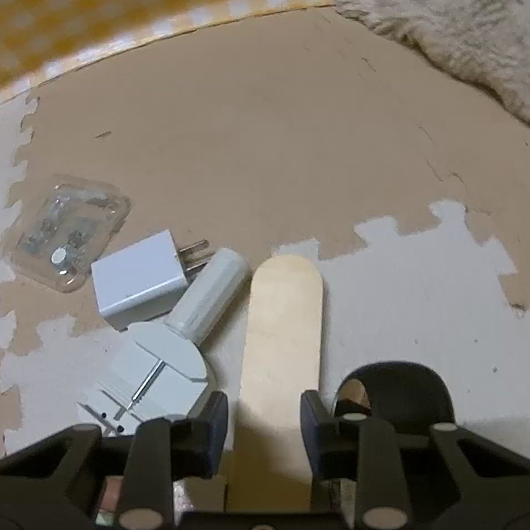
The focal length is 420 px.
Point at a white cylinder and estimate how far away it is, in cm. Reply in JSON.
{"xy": [208, 296], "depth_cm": 18.9}
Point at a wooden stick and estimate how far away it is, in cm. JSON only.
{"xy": [286, 323], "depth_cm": 19.0}
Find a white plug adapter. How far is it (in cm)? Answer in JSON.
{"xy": [141, 284], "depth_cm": 19.5}
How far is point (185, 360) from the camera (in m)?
0.180
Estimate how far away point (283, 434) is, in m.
0.168
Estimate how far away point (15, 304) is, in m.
0.226
